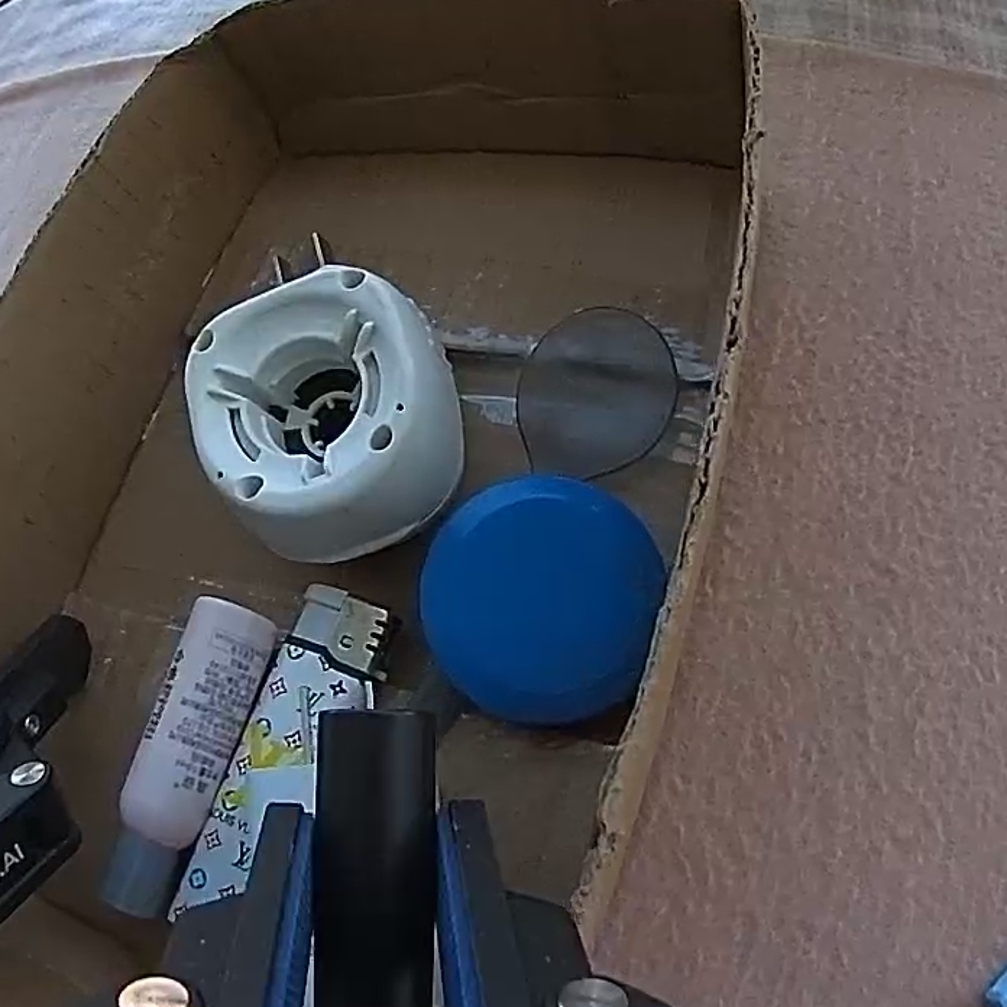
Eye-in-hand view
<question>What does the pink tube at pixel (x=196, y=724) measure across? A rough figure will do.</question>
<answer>2 cm</answer>
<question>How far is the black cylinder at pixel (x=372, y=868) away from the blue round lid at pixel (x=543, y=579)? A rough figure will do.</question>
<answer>8 cm</answer>
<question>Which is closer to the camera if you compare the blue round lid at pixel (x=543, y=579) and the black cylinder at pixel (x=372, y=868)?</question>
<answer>The black cylinder</answer>
